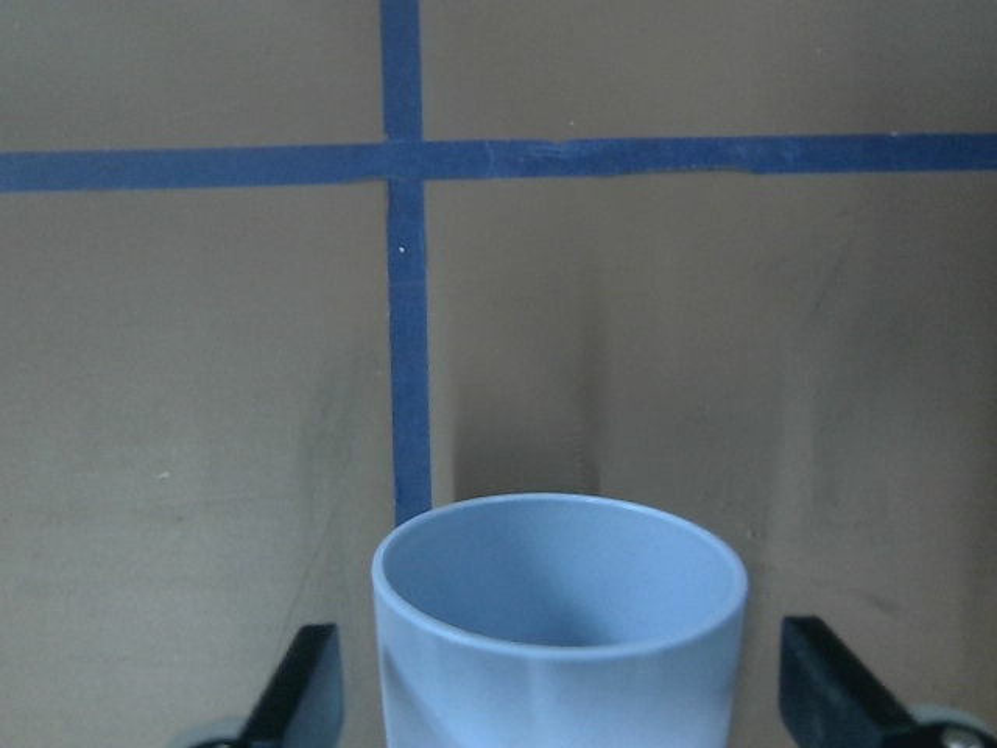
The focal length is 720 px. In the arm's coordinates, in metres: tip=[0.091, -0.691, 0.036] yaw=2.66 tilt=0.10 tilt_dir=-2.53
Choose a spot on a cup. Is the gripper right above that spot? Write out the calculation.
Cup: at (549, 619)
Spot straight below the gripper: (555, 636)
Offset right in the picture ≈ 0.001 m
Offset up in the picture ≈ -0.003 m
Picture right, in the arm's axes = (cos(yaw), sin(yaw)) = (cos(2.66), sin(2.66)) = (-0.886, 0.463)
Picture up, in the arm's axes = (-sin(yaw), cos(yaw)) = (-0.463, -0.886)
Move = offset right × picture right + offset up × picture up = 0.001 × (-0.886, 0.463) + (-0.003) × (-0.463, -0.886) = (0.001, 0.003) m
New position = tip + move = (0.091, -0.691) + (0.001, 0.003) = (0.092, -0.688) m
Length of the move = √(0.001² + 0.003²) = 0.003 m
Lined up (within 0.02 m)? 0.003 < 0.02, so yes
